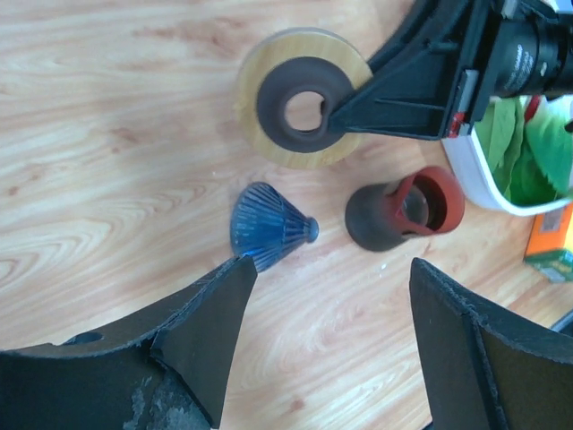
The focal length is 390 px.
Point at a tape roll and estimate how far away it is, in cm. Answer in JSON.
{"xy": [303, 60], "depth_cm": 24.7}
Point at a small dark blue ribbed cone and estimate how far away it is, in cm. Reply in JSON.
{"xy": [271, 227], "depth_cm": 41.1}
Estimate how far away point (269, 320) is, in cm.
44.2
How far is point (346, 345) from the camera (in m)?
0.48
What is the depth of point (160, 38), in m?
0.44
